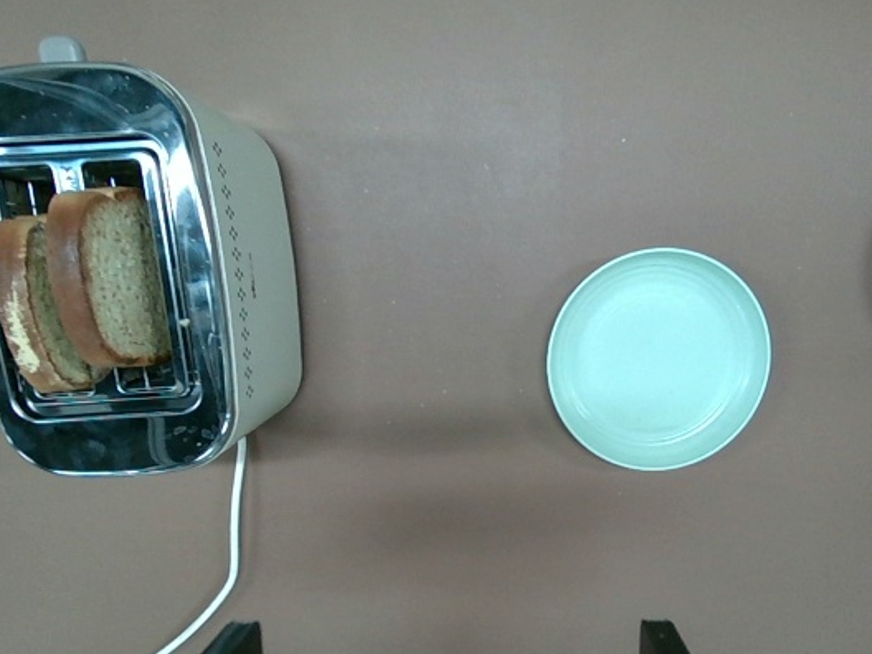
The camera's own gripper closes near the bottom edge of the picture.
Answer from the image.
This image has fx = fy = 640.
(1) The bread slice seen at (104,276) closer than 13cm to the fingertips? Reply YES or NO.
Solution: NO
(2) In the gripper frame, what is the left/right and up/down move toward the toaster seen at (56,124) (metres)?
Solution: It's 0.243m to the left and 0.199m up in the gripper's frame.
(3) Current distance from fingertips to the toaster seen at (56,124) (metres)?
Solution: Close to 0.384m.
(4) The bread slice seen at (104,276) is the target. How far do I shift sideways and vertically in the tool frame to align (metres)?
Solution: You'd move 0.212m to the left and 0.110m up.
